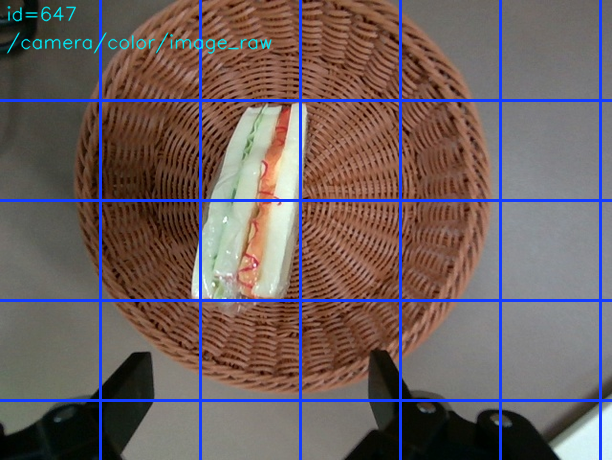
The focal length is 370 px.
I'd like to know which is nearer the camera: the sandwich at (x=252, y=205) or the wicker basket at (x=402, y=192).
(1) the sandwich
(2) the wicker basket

1

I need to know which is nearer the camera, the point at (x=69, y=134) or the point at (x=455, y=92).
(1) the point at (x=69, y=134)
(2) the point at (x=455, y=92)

2

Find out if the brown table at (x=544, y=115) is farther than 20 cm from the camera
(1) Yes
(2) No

1

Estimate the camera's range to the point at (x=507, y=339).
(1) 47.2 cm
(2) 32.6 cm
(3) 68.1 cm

2

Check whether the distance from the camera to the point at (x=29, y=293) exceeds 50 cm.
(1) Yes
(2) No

2

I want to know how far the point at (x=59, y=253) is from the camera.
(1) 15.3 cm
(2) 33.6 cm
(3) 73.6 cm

2

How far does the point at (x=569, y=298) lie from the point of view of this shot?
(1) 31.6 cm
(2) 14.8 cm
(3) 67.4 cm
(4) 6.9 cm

1

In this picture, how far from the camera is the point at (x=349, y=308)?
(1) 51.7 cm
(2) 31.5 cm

2

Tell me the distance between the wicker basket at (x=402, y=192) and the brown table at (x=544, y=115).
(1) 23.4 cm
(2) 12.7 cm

2

